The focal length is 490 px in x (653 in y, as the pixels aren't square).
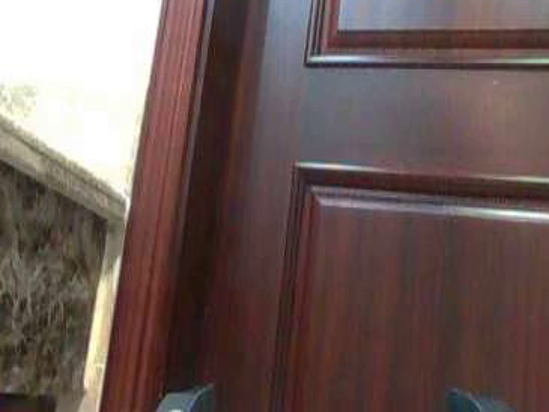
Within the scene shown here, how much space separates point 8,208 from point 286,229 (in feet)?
1.168

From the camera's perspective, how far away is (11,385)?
536mm

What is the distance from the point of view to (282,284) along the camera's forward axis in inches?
28.04

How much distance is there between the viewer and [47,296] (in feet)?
1.908

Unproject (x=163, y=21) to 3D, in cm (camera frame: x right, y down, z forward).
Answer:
(-15.7, -19.6, 72.2)

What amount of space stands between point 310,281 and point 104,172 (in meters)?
0.312

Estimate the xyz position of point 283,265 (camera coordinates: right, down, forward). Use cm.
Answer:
(1.4, 6.6, 71.7)

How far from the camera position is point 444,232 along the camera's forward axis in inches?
25.90

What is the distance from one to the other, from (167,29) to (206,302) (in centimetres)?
30.0

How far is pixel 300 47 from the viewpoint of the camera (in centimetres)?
78.1

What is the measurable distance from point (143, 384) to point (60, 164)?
222 millimetres

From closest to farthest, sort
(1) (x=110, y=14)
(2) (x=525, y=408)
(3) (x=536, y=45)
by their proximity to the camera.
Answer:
(2) (x=525, y=408)
(3) (x=536, y=45)
(1) (x=110, y=14)

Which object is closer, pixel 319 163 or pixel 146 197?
pixel 146 197

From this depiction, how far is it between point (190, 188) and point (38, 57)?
1.027 feet

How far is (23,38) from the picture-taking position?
2.658 feet

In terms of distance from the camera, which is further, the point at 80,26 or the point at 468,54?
the point at 80,26

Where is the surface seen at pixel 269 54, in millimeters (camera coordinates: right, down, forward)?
(-6, -179, 794)

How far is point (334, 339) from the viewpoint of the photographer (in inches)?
26.64

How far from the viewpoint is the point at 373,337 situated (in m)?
0.660

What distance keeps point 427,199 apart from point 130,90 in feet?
1.432

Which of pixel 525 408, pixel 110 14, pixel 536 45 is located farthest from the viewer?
pixel 110 14

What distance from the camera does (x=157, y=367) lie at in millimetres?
627
